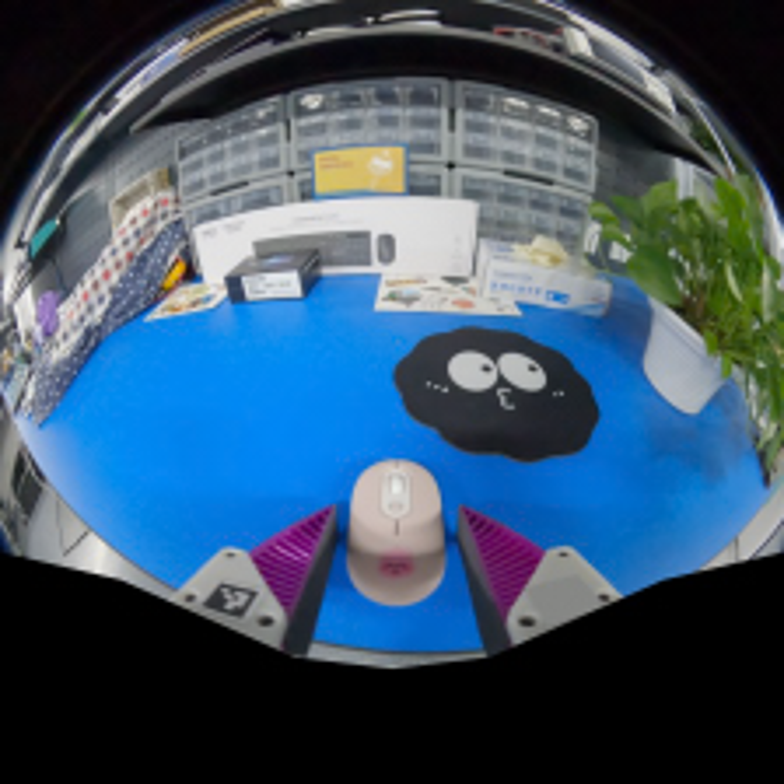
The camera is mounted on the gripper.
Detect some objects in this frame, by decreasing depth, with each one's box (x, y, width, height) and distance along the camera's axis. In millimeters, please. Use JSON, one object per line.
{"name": "sticker sheet", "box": [144, 284, 84, 38], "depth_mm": 512}
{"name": "clear plastic drawer cabinet", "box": [182, 178, 108, 53], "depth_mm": 467}
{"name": "clear plastic drawer cabinet", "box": [455, 168, 137, 88], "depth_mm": 459}
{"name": "white keyboard box", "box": [192, 196, 288, 88], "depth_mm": 457}
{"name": "sticker sheet", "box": [374, 273, 148, 45], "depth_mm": 455}
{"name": "clear plastic drawer cabinet", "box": [290, 164, 162, 39], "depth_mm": 440}
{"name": "small black box", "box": [224, 248, 98, 53], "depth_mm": 423}
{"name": "white tissue box", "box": [476, 242, 136, 73], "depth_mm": 407}
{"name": "yellow box", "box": [312, 147, 94, 53], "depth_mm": 385}
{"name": "black mouse pad", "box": [396, 329, 202, 133], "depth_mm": 291}

